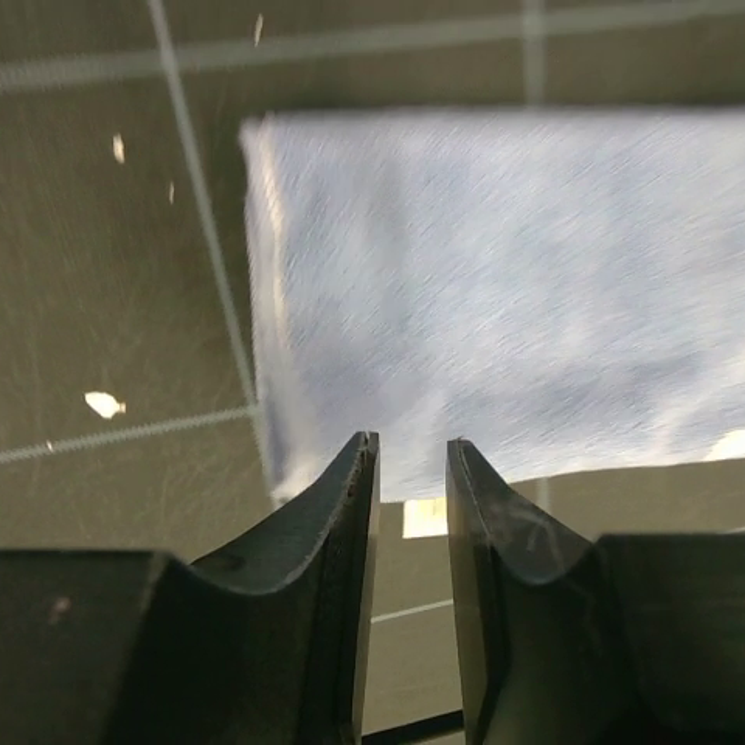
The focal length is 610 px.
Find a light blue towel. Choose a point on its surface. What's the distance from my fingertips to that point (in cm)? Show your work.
Where the fingertips would meet: pixel (411, 450), depth ≈ 14.9 cm
Light blue towel: pixel (570, 291), depth ≈ 20.3 cm
Ahead = object depth - fingertip depth = 20.3 - 14.9 = 5.4 cm
Right of the fingertips ≈ 5.2 cm
Down from the fingertips ≈ -4.6 cm
Distance = sqrt(ahead^2 + right^2 + down^2) = sqrt(5.4^2 + 5.2^2 + (-4.6)^2) = 8.8 cm
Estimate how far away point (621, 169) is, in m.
0.191
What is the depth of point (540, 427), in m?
0.213
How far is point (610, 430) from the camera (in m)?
0.218
